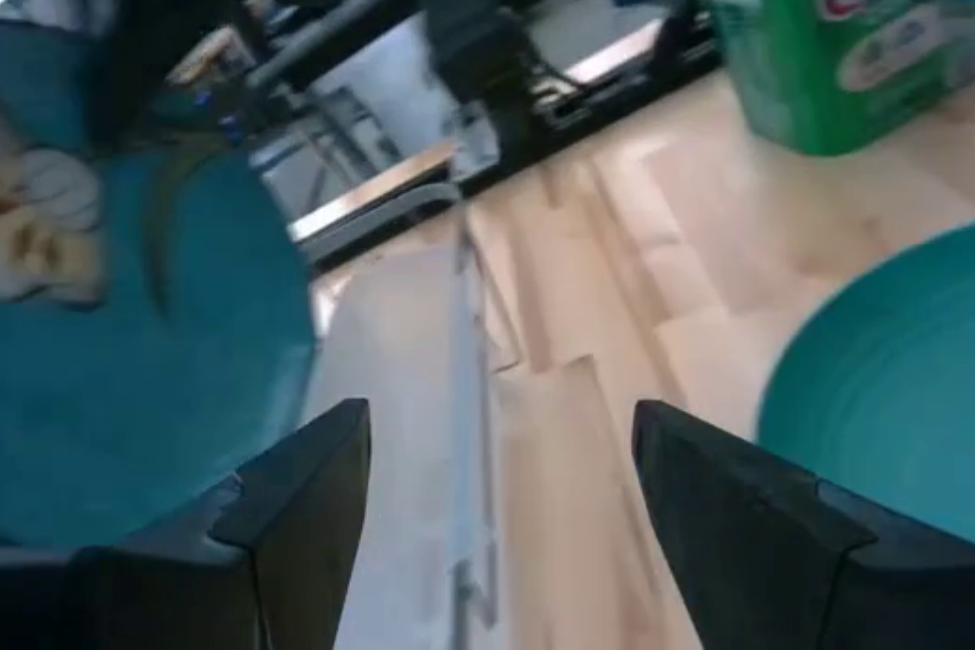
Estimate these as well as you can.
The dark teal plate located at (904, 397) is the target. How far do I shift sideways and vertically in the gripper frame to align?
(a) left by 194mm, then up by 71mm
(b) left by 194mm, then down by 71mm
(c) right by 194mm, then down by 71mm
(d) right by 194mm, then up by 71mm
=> c
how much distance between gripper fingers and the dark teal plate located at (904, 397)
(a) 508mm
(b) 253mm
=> b
